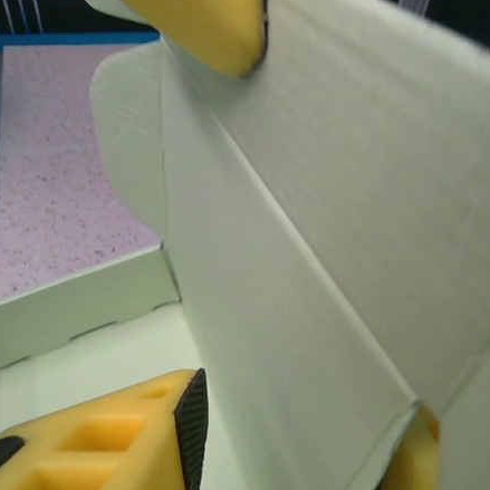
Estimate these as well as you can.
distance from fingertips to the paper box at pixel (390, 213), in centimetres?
about 5.6 cm
